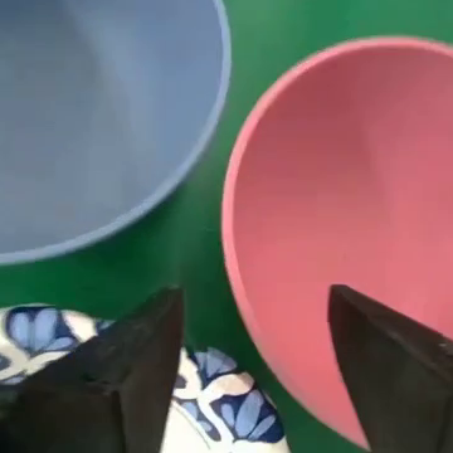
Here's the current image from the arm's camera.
Tell me if the tool tip is pointed at the white blue-rimmed bowl at pixel x=29, y=332 with no more than 0.04 m of miss. Write 1 for yes and 0 for no.
=> 0
Which direction and how far sideways to align the fingertips with the pink bowl at pixel x=418, y=214 (m)? No need to be exact.
=> right: 0.09
From where this photo was taken, how far away is the white blue-rimmed bowl at pixel x=29, y=332 (m)? No need to be exact. Just the number.
=> 0.13
With 0.08 m more along my pointing direction, would I still be short of the pink bowl at pixel x=418, y=214? Write 1 for yes and 0 for no.
=> 1
